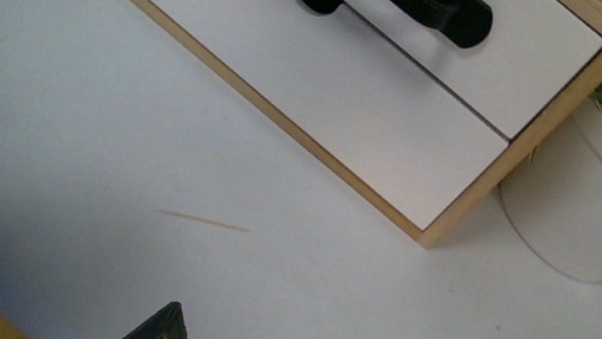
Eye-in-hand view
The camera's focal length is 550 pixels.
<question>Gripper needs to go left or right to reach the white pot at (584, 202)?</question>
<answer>Right</answer>
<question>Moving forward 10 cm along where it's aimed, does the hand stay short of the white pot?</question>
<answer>Yes</answer>
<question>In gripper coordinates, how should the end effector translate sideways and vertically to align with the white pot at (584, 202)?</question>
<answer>17.4 cm to the right and 15.9 cm down</answer>
